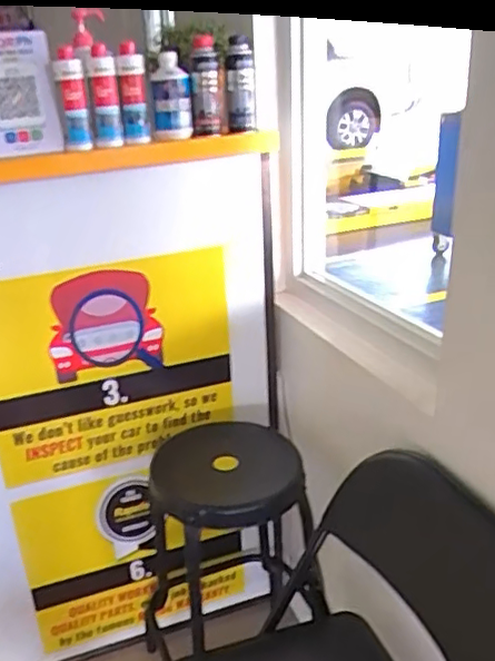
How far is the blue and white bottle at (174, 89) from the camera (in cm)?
107.6
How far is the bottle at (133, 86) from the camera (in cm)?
108.4
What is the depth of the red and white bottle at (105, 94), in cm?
107.7
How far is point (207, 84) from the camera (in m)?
1.070
